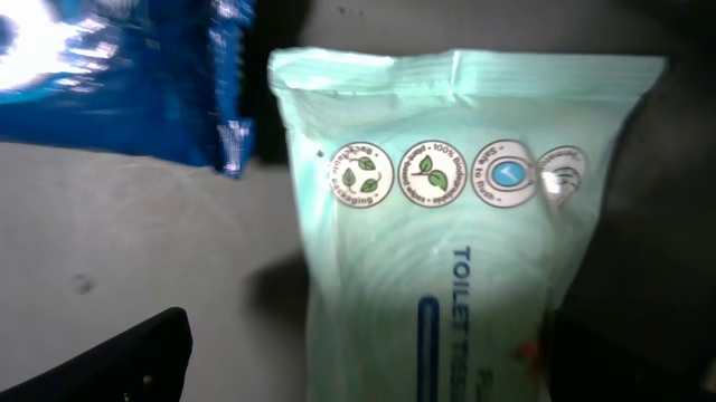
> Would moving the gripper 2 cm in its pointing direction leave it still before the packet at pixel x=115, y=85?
no
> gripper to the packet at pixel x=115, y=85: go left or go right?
left
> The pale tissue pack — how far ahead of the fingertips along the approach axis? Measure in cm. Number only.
0.5
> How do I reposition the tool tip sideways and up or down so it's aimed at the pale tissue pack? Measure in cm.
2.0 to the right / 4.9 up
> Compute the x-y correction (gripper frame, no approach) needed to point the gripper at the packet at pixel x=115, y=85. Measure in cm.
5.2 to the left / 6.1 up
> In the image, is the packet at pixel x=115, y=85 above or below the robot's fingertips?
above
